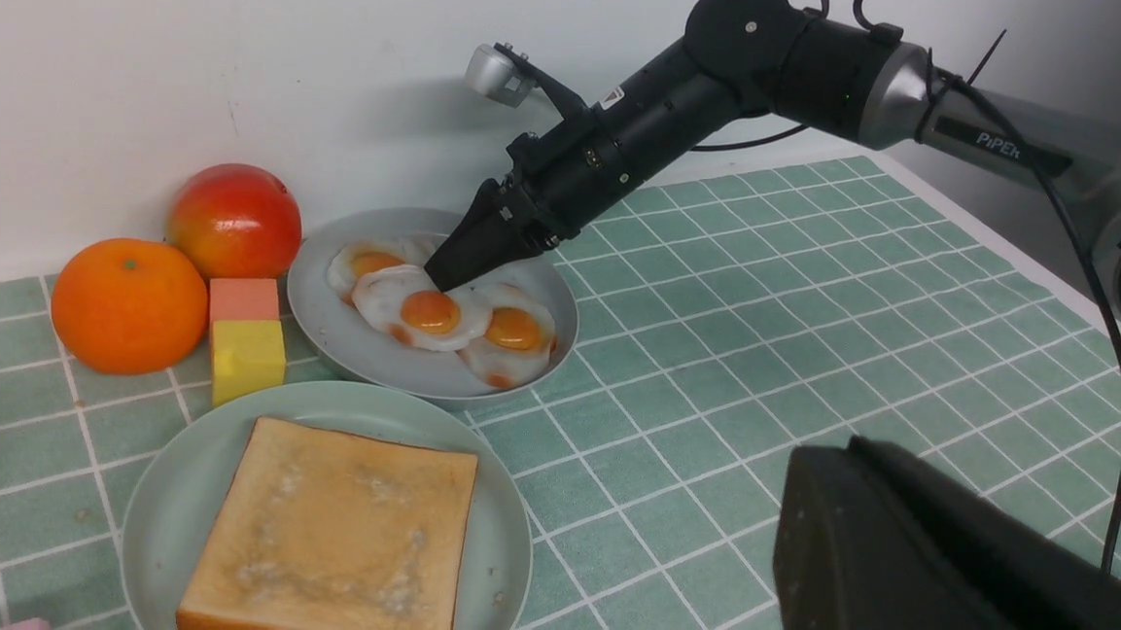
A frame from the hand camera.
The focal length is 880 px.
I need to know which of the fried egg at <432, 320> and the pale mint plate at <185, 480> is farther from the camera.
the fried egg

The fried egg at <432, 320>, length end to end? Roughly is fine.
about 9 centimetres

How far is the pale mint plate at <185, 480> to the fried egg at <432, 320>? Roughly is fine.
about 18 centimetres

